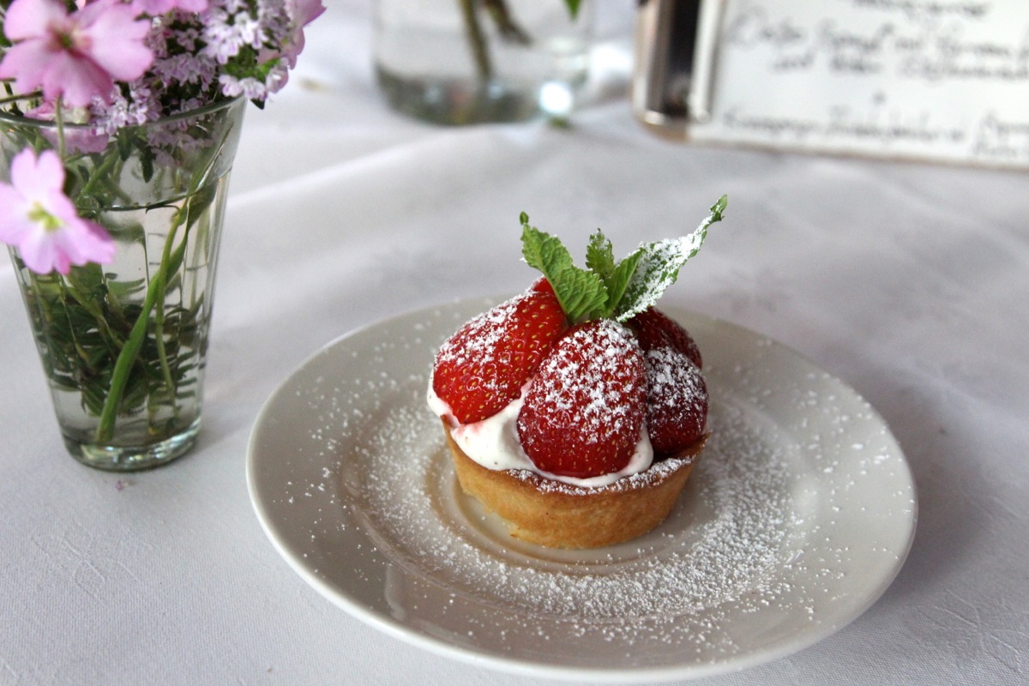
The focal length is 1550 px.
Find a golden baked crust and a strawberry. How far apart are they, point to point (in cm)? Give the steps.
Golden baked crust: pixel (573, 502), depth ≈ 43.0 cm
Strawberry: pixel (586, 401), depth ≈ 42.0 cm
Gap across the image ≈ 2.9 cm
Depth gap = 43.0 - 42.0 = 1.0 cm
Straight-line distance = √(gap across the image² + depth gap²) = √(2.9² + 1.0²) = 3.1 cm
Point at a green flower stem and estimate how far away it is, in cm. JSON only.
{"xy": [148, 305], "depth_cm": 42.2}
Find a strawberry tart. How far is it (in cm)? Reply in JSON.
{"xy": [576, 394], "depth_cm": 42.0}
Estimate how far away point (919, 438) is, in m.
0.493
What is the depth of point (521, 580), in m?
0.416
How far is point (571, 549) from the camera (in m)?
0.440
